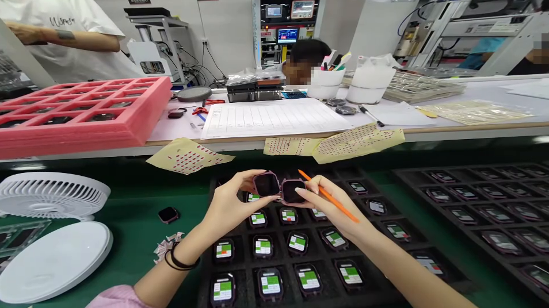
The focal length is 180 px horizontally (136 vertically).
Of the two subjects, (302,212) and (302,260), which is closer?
(302,260)

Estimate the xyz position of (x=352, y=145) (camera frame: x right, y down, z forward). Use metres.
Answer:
(0.167, -0.027, 0.424)

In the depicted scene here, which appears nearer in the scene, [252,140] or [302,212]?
[252,140]

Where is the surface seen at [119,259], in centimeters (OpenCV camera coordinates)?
(-31.6, 28.6, 35.5)

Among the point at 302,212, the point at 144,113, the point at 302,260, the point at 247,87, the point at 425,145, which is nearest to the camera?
the point at 144,113

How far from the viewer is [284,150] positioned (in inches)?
15.91

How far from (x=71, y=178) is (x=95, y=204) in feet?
0.295

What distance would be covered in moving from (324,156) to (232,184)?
25.4cm

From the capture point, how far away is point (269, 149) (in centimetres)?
39.4

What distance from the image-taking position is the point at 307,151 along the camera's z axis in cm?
41.2

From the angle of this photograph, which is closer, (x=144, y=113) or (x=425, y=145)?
(x=144, y=113)

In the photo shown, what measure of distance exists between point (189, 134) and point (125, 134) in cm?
11.3

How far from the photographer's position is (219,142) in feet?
1.170

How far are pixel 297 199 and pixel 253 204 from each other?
0.072 metres

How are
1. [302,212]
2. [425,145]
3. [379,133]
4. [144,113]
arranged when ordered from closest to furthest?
1. [144,113]
2. [379,133]
3. [302,212]
4. [425,145]

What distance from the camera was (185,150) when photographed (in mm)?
368

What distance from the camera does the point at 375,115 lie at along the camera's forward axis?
447mm

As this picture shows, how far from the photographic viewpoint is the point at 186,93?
1.774 ft

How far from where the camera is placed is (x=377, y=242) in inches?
10.19

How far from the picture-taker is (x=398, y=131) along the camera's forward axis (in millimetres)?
403

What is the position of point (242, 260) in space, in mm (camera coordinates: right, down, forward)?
(-60, 254, 343)

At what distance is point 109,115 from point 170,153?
0.138m

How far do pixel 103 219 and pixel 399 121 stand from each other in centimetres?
73.9
